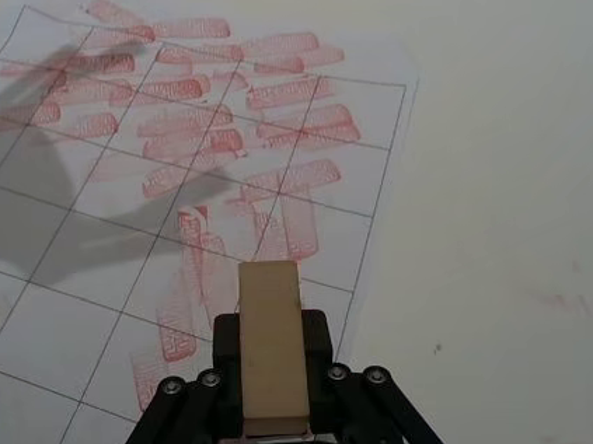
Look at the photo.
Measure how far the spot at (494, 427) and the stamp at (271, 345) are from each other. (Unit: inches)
I'd say 3.3 inches.

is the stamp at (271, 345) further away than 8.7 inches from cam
no

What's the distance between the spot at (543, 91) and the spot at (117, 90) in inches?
Close to 7.5 inches.

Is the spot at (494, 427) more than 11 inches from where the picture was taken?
no

